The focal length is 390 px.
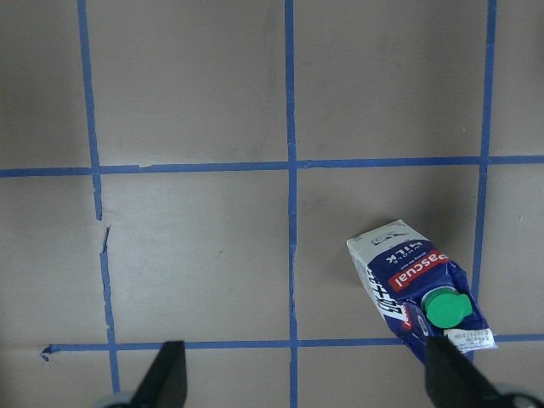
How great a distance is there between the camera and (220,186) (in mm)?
490

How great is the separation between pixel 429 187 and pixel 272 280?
0.232 metres

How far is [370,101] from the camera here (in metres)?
0.471

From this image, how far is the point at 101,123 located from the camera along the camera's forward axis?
0.477 m

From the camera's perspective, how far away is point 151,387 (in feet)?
0.369

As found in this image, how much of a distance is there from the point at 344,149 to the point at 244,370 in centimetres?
32.5

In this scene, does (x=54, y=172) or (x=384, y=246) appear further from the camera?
(x=54, y=172)

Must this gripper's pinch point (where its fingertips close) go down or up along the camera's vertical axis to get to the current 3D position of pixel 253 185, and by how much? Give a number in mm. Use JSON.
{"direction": "up", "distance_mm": 80}

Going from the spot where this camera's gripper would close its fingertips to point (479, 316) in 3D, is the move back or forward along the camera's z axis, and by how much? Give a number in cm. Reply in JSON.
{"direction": "forward", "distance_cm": 15.6}

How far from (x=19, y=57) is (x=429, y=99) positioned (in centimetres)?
49.2

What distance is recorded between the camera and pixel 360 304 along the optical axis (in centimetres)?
51.7

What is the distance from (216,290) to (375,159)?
0.864ft

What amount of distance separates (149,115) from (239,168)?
0.413 feet

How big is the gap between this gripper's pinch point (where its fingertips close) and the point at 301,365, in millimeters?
408

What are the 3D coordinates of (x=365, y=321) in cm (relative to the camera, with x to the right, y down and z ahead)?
(11.8, 16.0, 52.1)

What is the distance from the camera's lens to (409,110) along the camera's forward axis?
47.3 cm

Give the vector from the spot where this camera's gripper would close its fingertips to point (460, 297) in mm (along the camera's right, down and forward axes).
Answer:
(136, 17, 155)

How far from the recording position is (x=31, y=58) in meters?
0.464

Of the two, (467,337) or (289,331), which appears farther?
(289,331)

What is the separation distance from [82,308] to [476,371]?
0.520 meters

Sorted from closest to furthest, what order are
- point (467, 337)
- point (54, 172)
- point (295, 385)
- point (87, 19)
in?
point (467, 337), point (87, 19), point (54, 172), point (295, 385)

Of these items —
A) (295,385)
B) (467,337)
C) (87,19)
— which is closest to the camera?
(467,337)

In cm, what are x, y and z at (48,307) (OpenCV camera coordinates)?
(-30.4, 14.1, 51.9)

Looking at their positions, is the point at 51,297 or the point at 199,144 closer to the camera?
the point at 199,144

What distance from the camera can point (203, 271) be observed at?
1.673ft

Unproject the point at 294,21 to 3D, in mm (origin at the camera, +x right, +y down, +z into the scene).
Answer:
(20, -209, 456)

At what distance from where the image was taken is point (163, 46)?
46.1 centimetres
